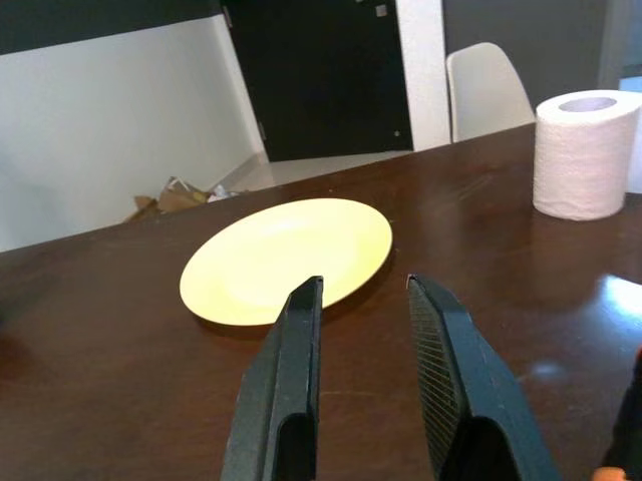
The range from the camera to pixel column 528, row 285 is 12 inches.
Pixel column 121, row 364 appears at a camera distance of 13 inches.
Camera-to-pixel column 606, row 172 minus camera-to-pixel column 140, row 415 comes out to 2 inches.
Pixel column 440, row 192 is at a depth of 19 inches.
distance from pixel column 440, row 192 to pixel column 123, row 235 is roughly 18 inches
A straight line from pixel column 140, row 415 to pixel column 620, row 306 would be 13 inches long.
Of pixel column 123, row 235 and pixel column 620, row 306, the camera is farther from pixel column 123, row 235.
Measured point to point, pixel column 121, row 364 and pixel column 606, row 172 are 17 inches apart.
